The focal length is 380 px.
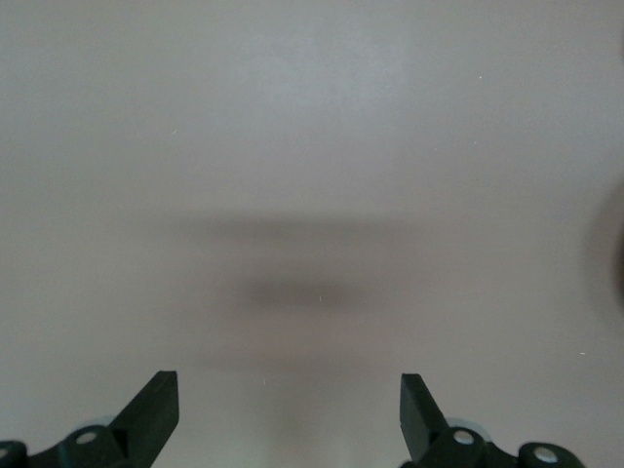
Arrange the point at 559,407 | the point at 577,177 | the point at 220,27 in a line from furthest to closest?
the point at 559,407 → the point at 577,177 → the point at 220,27

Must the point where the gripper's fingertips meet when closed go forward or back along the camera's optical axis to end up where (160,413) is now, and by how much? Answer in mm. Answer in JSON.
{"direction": "back", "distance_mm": 31}

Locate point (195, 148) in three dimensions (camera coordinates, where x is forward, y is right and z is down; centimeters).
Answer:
(45.9, -14.5, -10.9)

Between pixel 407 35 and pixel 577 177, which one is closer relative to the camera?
pixel 407 35

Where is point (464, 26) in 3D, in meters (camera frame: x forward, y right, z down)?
(0.427, 0.171, -0.241)

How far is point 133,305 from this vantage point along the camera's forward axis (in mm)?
512

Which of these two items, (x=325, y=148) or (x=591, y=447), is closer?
(x=325, y=148)

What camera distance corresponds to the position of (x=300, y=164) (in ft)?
1.522

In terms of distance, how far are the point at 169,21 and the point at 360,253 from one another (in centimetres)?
35.3

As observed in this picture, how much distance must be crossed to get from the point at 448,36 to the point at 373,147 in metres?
0.149

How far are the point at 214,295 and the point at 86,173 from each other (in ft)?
0.728

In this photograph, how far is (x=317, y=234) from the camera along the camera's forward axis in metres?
0.487

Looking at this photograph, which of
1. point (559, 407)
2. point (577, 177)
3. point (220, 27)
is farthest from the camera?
point (559, 407)

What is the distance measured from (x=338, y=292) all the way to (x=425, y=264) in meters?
0.121

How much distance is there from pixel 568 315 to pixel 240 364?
18.33 inches

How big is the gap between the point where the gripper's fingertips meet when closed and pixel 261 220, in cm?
33.3

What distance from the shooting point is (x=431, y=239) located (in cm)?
49.1

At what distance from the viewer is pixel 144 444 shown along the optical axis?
0.401 feet

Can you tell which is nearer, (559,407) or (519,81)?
(519,81)

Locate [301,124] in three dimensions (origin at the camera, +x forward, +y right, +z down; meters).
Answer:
(0.452, -0.016, -0.136)

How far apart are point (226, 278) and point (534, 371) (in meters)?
0.461

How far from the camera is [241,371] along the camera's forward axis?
0.539 m

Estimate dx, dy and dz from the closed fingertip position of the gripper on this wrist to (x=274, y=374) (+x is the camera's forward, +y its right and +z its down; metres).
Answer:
(0.377, -0.048, 0.134)

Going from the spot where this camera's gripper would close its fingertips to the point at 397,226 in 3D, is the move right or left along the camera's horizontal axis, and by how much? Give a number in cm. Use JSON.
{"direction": "right", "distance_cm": 11.6}

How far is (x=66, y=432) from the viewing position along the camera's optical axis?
1.850 feet

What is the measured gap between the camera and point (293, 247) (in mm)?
491

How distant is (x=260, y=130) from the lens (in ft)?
1.488
